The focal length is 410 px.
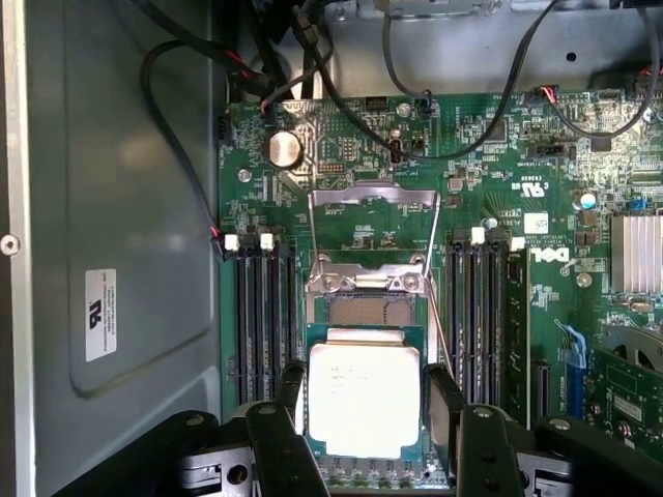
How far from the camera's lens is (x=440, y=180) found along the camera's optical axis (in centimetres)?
23.4

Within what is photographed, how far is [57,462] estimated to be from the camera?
0.12 meters

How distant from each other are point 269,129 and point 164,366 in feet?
0.47

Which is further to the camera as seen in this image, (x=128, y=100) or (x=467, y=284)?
(x=467, y=284)

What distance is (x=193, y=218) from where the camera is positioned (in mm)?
214

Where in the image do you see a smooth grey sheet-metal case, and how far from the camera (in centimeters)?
[124,155], 15.2 centimeters

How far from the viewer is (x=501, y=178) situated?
0.759ft

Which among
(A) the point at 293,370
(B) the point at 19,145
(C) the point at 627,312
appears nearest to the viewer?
(B) the point at 19,145

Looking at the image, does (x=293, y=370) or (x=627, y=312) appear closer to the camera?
(x=293, y=370)

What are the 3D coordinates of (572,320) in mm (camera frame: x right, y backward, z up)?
(137, -230, -38)

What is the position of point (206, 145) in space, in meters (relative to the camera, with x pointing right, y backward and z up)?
(-0.071, -0.233, 0.062)

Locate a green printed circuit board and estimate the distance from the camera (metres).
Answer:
(497, 176), 0.232 metres

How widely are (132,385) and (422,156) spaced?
17.6cm

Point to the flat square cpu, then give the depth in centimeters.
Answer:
(365, 408), 14.2 centimeters

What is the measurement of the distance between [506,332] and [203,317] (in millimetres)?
169

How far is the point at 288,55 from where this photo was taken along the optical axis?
26.0 cm

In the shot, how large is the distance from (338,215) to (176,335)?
0.359 feet

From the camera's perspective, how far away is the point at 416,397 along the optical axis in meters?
0.14

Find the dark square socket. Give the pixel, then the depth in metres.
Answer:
[364,309], 0.234 metres

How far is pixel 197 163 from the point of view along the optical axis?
0.22 metres

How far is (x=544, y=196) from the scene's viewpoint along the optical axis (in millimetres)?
230
